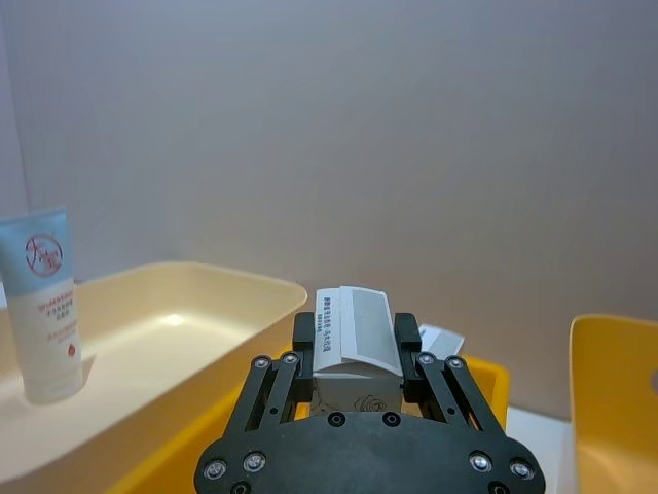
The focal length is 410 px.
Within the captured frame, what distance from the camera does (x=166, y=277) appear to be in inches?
21.61

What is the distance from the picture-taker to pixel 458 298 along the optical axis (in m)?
0.40

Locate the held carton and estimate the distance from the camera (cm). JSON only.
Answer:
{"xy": [352, 333], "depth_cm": 15.9}

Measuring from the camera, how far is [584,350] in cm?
31.4

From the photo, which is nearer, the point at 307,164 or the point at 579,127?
the point at 579,127

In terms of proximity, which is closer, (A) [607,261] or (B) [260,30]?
(A) [607,261]

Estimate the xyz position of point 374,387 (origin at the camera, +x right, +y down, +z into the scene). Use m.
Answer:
(0.016, 0.052, 0.150)

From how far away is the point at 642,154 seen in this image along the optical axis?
1.009 feet

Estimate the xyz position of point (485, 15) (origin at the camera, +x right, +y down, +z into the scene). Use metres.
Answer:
(0.130, -0.194, 0.336)

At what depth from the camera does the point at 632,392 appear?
311 mm

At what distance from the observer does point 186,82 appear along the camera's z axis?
498 millimetres

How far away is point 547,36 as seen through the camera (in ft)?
1.05

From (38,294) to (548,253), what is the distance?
446 mm

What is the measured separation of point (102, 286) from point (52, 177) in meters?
0.32

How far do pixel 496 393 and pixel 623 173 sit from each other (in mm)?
200

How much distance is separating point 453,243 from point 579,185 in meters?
0.11

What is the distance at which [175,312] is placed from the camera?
554mm

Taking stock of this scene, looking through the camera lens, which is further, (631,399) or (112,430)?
(631,399)
